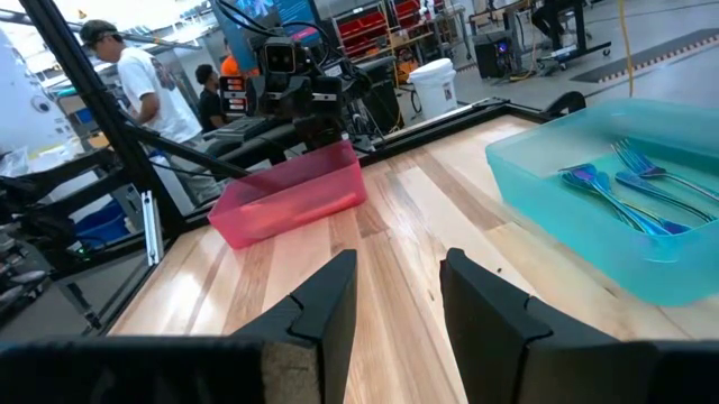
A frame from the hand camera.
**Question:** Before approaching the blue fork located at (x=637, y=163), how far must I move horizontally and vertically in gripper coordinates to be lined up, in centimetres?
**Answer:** It's 31 cm right and 5 cm down in the gripper's frame.

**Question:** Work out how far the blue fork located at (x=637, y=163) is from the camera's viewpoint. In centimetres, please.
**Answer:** It's 41 cm away.

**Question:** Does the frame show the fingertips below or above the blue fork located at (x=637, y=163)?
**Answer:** The fingertips appear below the blue fork located at (x=637, y=163) in the frame.

